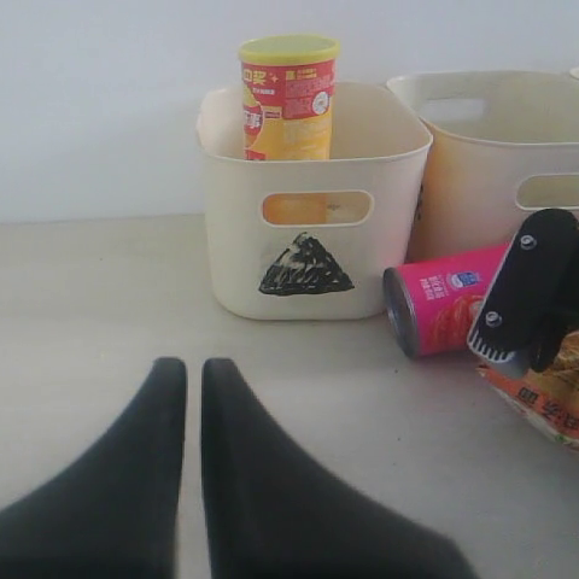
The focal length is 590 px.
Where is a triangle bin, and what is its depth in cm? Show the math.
Pixel: (314, 180)
Edges: (205, 207), (416, 198)
Span in pixels = √((416 - 205)² + (207 - 198)²) = 211 px
True span ≈ 15.7 cm
Depth = focal length × true span / span in pixels = 590 × 15.7 / 211 = 43.9 cm
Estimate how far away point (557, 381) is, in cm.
32.0
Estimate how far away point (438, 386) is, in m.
0.416
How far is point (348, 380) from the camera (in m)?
0.425
